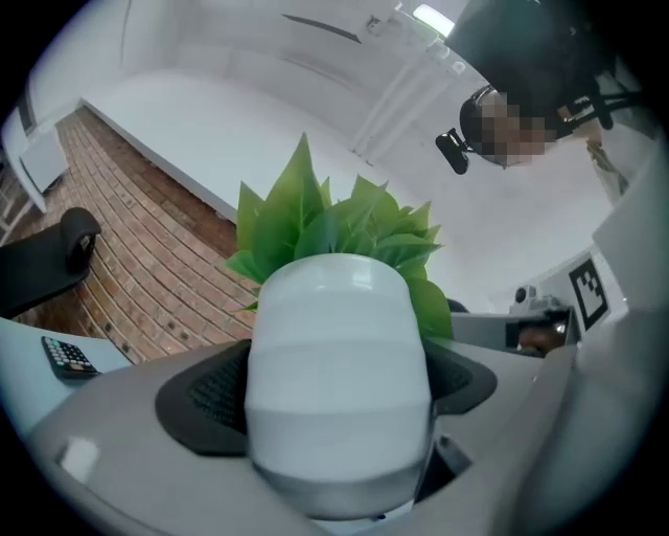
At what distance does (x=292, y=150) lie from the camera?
33.41 inches

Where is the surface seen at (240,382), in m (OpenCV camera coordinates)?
(-0.052, 0.065, 0.068)

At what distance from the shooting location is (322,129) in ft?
4.00

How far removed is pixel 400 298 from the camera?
0.08 metres

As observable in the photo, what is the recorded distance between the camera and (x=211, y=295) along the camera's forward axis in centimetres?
48.3

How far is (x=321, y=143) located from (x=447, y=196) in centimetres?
154.2

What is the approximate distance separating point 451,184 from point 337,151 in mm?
1361

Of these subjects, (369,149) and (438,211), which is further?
(438,211)

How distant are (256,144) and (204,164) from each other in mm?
343

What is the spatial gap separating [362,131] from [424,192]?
98.9cm

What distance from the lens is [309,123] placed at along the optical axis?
3.793 feet

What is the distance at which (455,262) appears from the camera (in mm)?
1417

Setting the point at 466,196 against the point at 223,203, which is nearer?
the point at 223,203

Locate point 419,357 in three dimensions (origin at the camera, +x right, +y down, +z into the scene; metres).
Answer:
(0.043, 0.047, 0.067)

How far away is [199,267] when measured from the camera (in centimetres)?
49.1

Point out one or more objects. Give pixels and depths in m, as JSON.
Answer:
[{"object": "pot", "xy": [341, 365], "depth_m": 0.054}]

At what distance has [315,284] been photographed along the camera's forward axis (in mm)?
76

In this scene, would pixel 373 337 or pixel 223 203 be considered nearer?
pixel 373 337
